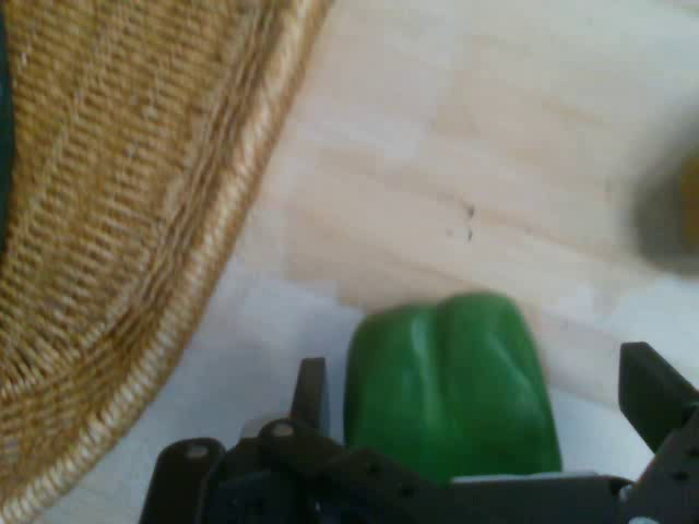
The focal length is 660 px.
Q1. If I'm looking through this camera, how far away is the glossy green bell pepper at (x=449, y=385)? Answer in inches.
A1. Roughly 7.9 inches from the viewpoint.

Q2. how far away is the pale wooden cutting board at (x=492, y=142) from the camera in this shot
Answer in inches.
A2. Depth: 9.5 inches.

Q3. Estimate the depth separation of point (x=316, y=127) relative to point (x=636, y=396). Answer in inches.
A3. Point (x=316, y=127) sits 3.4 inches further back.

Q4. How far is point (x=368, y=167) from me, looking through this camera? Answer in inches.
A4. About 9.7 inches.

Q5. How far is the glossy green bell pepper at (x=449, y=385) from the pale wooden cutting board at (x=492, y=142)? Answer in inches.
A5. Roughly 3.7 inches.

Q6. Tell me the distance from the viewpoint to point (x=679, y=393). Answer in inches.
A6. Its depth is about 5.6 inches.

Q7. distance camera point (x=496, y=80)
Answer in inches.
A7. 9.6 inches, roughly.

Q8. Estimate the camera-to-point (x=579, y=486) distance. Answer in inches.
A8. 4.3 inches.

